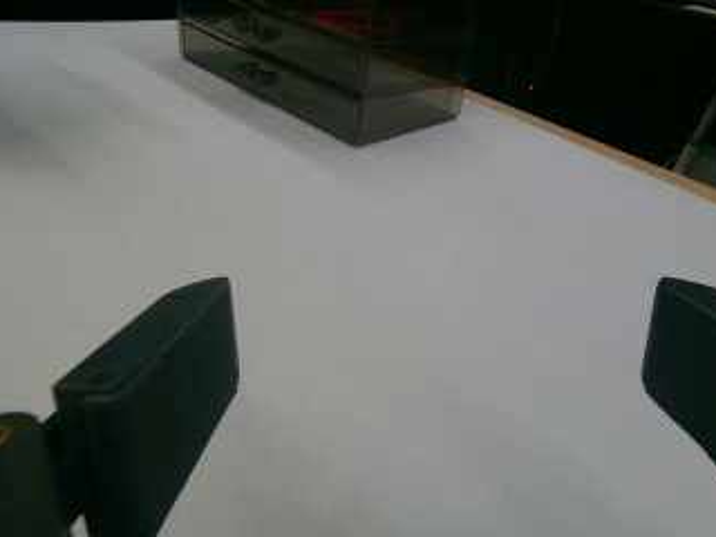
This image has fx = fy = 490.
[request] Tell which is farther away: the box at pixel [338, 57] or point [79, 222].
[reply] the box at pixel [338, 57]
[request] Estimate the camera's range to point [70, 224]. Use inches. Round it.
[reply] about 9 in
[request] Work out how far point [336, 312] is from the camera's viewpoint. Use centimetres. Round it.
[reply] about 21 cm
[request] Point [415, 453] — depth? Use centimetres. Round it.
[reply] about 16 cm
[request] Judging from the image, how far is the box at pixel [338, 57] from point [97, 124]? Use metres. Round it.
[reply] about 0.16 m
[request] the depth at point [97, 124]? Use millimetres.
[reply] about 331 mm
